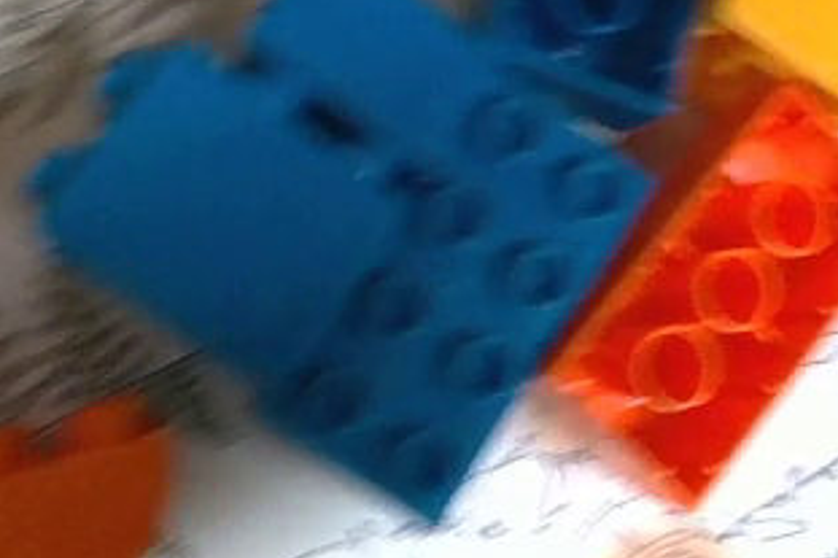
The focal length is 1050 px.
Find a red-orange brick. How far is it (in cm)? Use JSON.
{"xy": [736, 292], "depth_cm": 16.7}
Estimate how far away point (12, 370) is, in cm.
15.9
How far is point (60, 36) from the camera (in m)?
0.165
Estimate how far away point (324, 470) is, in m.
0.168
